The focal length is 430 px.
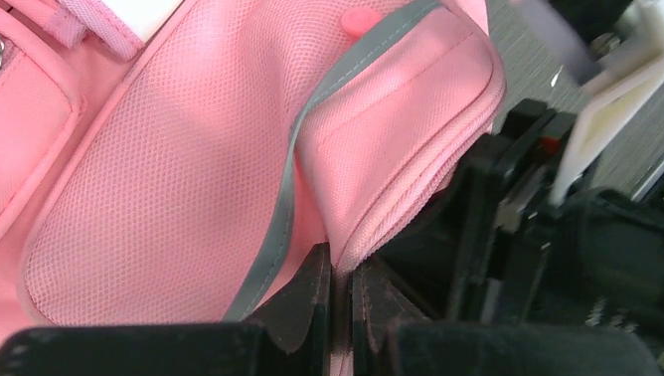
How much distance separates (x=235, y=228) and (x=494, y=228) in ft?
0.35

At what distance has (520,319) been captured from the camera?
5.50 inches

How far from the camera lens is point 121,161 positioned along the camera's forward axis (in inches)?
6.96

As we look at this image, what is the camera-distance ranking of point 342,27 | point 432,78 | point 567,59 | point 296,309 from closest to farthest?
1. point 296,309
2. point 567,59
3. point 432,78
4. point 342,27

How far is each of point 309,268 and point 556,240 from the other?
83 millimetres

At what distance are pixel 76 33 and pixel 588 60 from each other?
0.611ft

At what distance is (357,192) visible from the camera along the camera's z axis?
129 mm

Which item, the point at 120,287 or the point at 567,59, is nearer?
the point at 567,59

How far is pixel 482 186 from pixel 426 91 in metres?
0.04

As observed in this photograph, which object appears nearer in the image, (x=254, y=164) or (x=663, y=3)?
(x=663, y=3)

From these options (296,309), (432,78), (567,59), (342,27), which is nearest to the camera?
(296,309)

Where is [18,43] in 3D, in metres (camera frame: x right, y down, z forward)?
(-0.123, -0.057, 0.173)

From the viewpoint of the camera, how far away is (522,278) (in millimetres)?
134

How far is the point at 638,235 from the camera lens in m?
0.14

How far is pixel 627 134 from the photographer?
42.0 centimetres

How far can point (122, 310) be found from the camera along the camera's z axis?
182mm

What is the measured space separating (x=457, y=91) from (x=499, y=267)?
6.1 cm

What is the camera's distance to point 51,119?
0.18 metres

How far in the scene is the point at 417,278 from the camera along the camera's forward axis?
159 mm

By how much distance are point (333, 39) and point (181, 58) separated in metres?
0.06

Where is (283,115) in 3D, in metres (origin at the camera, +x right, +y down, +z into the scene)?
(-0.019, -0.028, 0.170)

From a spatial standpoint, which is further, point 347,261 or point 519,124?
point 519,124

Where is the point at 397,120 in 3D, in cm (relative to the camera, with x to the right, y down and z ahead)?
(2.1, -2.2, 14.1)
